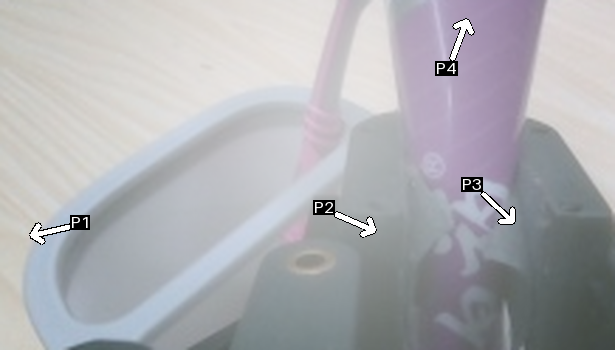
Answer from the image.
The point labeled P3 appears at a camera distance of 0.081 metres.
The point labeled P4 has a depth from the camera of 0.078 metres.
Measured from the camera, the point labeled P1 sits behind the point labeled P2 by 0.218 metres.
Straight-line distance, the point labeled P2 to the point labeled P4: 0.030 metres.
